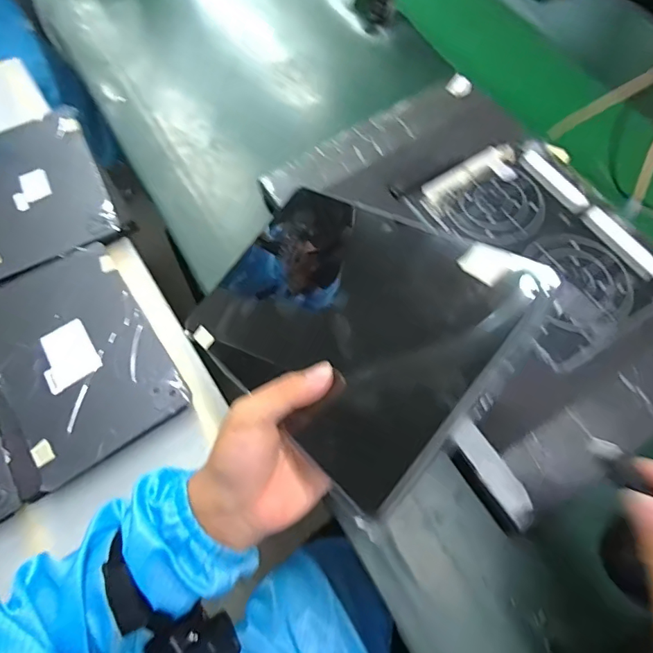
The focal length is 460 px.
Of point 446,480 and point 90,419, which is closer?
point 446,480

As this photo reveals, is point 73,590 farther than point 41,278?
No

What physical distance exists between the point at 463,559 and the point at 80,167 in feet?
2.165

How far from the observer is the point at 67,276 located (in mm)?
557

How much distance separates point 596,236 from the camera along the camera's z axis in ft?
1.395

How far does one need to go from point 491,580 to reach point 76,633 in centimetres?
29.3

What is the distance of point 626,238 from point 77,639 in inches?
20.78

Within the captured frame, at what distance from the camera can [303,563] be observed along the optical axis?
542 mm

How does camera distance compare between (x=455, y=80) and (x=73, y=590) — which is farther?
(x=455, y=80)

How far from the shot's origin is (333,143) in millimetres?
483

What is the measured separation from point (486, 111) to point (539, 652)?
480 millimetres

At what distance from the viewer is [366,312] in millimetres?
312

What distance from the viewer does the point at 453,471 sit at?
0.379 metres

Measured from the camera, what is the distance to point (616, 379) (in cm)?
37.9

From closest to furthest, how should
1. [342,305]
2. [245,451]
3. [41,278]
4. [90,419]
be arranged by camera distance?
[245,451]
[342,305]
[90,419]
[41,278]

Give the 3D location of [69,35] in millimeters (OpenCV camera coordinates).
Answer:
(-356, -404, 632)

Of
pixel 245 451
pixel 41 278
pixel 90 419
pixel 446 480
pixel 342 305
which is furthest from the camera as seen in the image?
pixel 41 278

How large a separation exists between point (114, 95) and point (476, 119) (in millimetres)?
435

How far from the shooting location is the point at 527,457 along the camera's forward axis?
35.9cm

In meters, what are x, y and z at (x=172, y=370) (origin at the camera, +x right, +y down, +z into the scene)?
(-0.172, 0.049, 0.513)

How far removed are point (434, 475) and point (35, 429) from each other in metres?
0.403

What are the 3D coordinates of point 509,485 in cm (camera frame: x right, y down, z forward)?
(13.5, 11.8, 34.8)

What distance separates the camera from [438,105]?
49.6 cm
